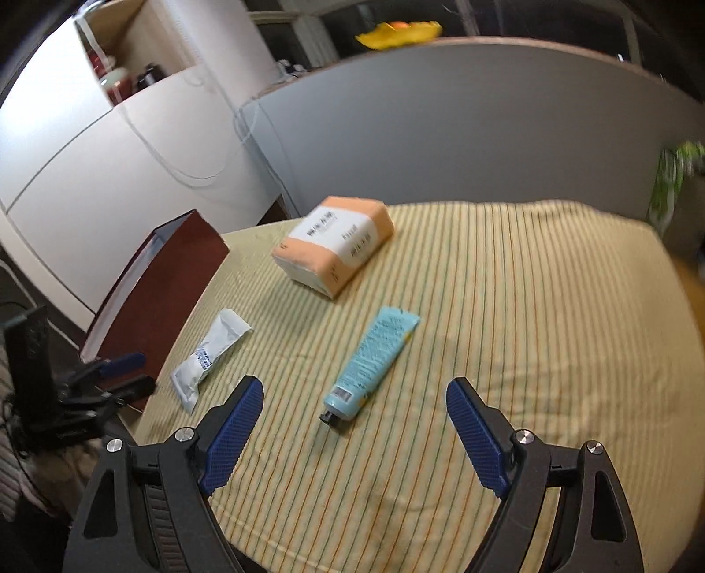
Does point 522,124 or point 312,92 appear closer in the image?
point 522,124

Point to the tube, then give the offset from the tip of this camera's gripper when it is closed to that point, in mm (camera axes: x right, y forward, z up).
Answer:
(370,362), offset (11, 74, -6)

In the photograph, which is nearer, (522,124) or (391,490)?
(391,490)

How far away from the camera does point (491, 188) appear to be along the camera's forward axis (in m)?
0.58

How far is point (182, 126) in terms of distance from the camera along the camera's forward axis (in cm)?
44.7

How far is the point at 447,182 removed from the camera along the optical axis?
61.9 cm

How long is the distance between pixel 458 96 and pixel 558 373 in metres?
0.57

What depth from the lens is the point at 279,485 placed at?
178 mm

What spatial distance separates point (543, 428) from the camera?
0.449ft

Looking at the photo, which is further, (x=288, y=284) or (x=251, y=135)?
(x=251, y=135)

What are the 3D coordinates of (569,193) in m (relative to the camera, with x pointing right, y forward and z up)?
(0.552, 0.488, 0.289)

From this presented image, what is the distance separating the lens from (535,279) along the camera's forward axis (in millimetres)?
205

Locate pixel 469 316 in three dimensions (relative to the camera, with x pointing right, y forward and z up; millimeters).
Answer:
(94, 208, -8)

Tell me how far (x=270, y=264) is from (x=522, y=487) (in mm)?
359

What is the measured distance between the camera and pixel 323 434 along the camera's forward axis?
194 millimetres

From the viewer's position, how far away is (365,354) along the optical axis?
0.21m

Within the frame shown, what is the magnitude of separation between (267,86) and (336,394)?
94.4 cm

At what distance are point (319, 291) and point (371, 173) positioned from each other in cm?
53.2
